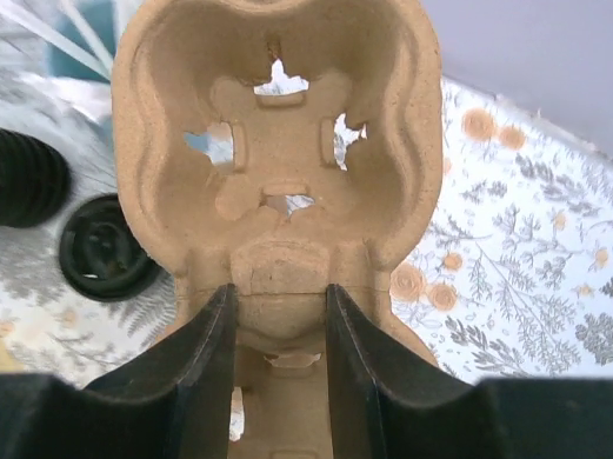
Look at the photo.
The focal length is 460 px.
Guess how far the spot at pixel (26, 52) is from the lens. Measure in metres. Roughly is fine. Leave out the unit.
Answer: 0.50
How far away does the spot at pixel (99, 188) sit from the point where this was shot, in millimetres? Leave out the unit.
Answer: 476
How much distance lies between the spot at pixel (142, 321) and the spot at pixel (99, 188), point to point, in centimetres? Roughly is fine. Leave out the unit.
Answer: 15
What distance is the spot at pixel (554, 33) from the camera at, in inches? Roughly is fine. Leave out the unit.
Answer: 18
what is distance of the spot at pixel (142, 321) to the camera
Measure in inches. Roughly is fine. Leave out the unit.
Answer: 18
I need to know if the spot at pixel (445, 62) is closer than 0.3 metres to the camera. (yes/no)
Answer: No
